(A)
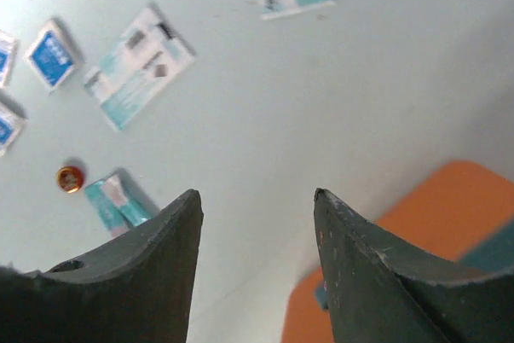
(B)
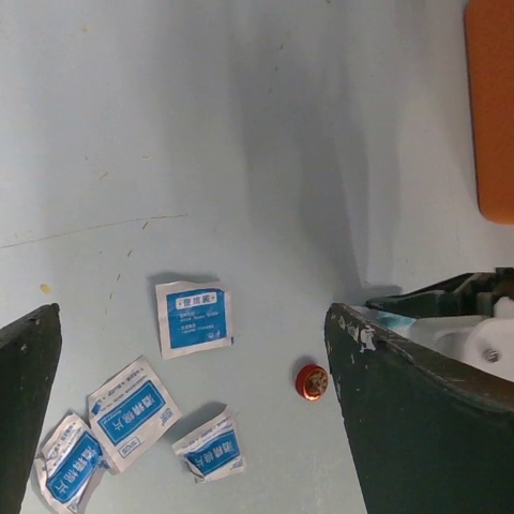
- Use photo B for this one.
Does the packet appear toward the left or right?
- left
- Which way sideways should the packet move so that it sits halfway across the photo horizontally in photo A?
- right
